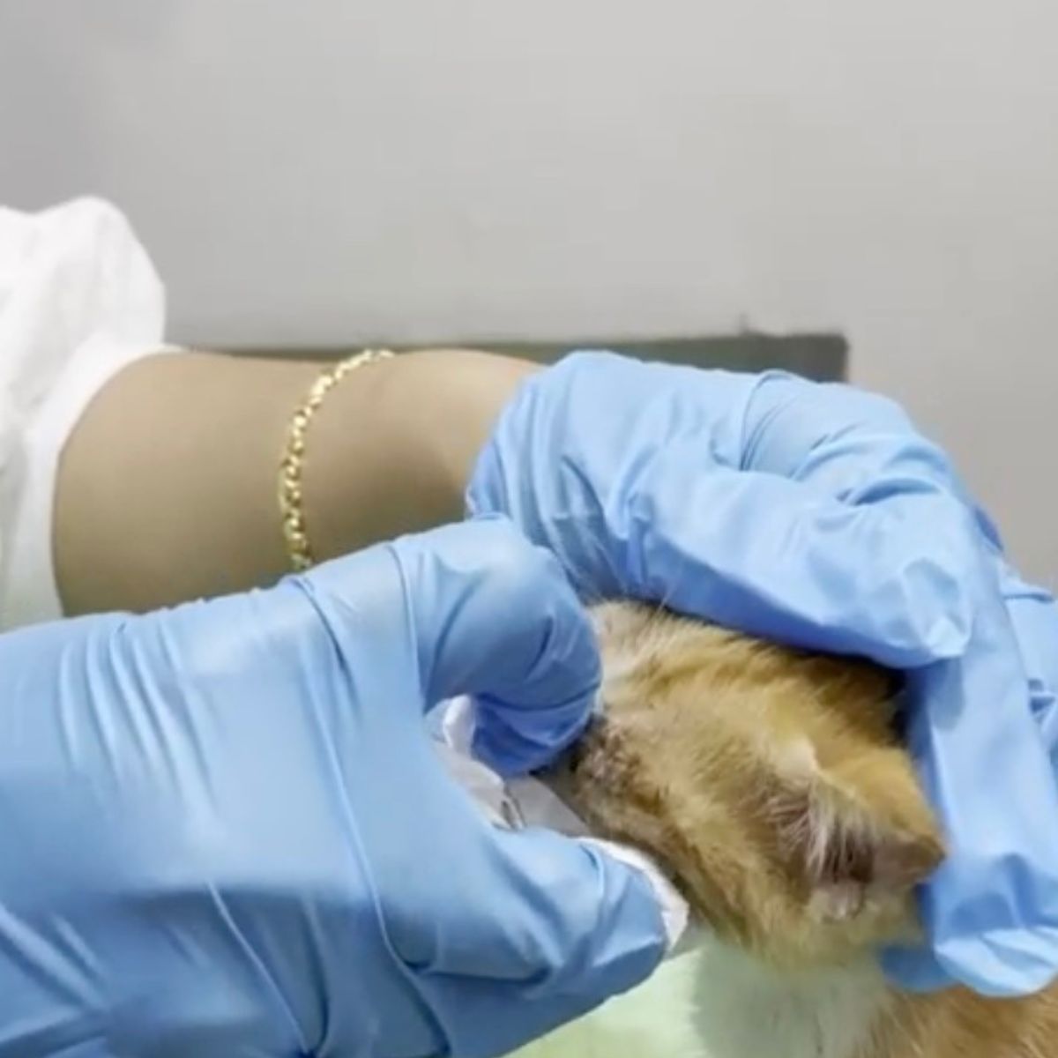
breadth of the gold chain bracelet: 0.5 cm
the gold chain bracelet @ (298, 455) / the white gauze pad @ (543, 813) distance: 16.9 cm
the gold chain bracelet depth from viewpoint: 82.9 cm
